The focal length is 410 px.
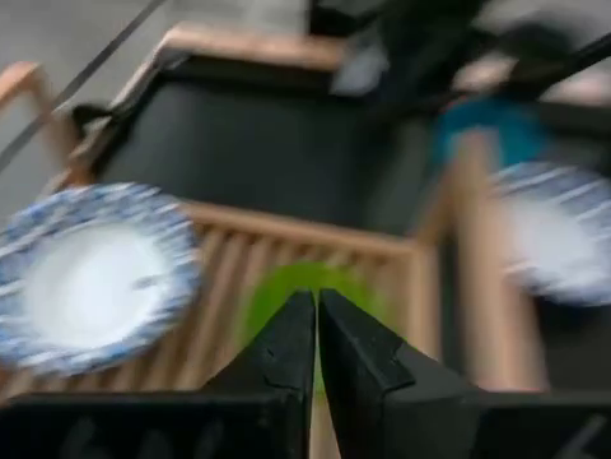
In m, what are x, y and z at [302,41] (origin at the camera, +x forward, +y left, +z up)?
(0.720, 0.007, 0.327)

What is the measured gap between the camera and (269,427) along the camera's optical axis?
0.04 meters

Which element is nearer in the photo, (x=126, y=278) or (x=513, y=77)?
(x=126, y=278)

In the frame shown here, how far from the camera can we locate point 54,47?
233.0cm

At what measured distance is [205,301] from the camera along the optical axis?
39.8 cm

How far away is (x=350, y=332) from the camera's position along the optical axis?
78 mm

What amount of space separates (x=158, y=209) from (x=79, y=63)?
237.6cm

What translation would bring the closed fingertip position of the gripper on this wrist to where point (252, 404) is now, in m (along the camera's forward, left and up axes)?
(-0.076, 0.007, 0.006)

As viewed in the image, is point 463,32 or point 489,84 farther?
point 489,84

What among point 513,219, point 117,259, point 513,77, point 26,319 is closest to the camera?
point 26,319

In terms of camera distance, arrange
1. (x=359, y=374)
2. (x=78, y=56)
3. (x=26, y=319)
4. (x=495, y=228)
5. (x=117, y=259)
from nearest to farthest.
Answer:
1. (x=359, y=374)
2. (x=495, y=228)
3. (x=26, y=319)
4. (x=117, y=259)
5. (x=78, y=56)

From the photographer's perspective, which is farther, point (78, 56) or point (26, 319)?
point (78, 56)

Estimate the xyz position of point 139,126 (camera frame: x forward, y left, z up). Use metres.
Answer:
(0.556, 0.230, 0.142)

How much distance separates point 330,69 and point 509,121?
278 millimetres

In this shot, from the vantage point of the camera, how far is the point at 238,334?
37.3 centimetres

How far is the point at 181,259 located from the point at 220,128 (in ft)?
0.89

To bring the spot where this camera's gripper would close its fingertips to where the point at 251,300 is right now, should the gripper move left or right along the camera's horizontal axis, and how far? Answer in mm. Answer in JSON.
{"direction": "left", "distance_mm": 51}

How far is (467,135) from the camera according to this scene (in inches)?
12.68

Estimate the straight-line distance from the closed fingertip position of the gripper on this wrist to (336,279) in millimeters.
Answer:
267

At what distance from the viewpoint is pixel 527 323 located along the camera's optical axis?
41.5cm

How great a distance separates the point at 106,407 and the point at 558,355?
0.45m

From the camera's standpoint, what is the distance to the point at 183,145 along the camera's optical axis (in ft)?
1.77

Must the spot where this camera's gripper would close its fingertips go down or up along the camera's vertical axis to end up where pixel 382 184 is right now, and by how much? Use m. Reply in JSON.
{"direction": "up", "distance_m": 0.076}

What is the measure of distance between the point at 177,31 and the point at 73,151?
0.40 metres

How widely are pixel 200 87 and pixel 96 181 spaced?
0.762ft

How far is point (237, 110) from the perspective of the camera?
59.5 cm

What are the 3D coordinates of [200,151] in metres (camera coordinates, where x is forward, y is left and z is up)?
(0.534, 0.138, 0.102)
